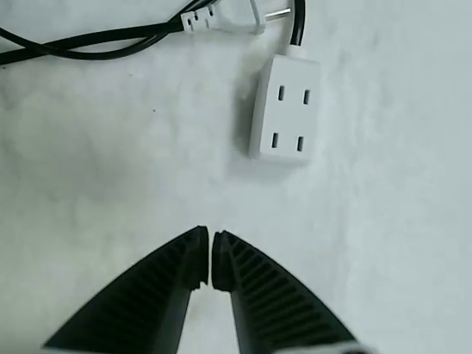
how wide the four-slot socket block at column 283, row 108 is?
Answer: My estimate is 30 mm.
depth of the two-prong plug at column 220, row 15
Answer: The two-prong plug at column 220, row 15 sits about 185 mm away.
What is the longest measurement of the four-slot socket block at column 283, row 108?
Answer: My estimate is 47 mm.
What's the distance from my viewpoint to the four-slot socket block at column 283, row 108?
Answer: It's 178 mm away.
